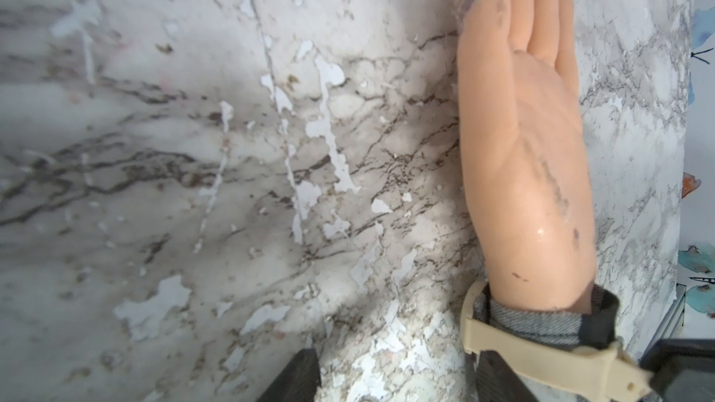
Question: I need the distance between the fingertips and the strap at [529, 346]. Report lengths in centimetres.
Answer: The fingertips are 5.6 cm from the strap at [529, 346].

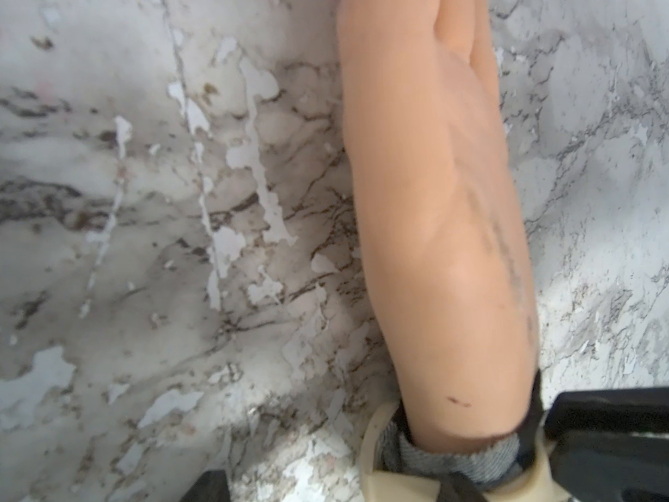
Question: I need the distance between the fingertips and the beige strap at [403, 494]. Report lengths in centimetres.
Answer: The fingertips are 2.4 cm from the beige strap at [403, 494].

